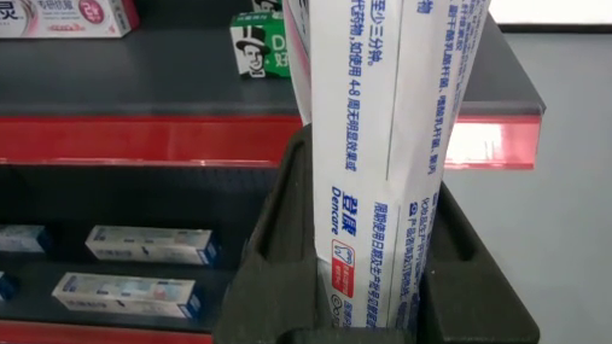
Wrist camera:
The estimated depth of the surface at x=93, y=105 from the camera is 34 centimeters.
Looking through the camera, the surface at x=68, y=34 is about 46 centimeters away.
From the lens, the surface at x=543, y=290 is about 109 centimeters away.
